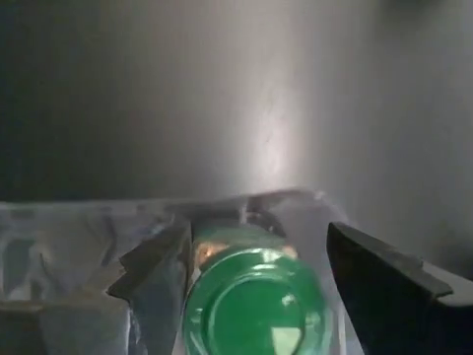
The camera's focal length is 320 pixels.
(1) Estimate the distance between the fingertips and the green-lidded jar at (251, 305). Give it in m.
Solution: 0.025 m
